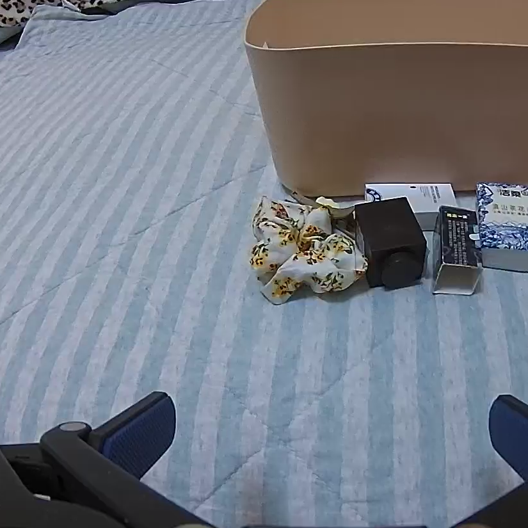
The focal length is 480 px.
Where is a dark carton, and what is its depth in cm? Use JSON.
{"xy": [455, 257], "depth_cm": 25.3}
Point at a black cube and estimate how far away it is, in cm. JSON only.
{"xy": [390, 244], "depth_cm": 25.7}
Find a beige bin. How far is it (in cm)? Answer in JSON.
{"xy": [452, 102], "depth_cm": 26.5}
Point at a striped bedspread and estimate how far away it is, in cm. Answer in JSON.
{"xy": [77, 249], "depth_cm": 30.3}
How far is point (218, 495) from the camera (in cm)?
19.6
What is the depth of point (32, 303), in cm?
27.1
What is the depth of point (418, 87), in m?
0.257
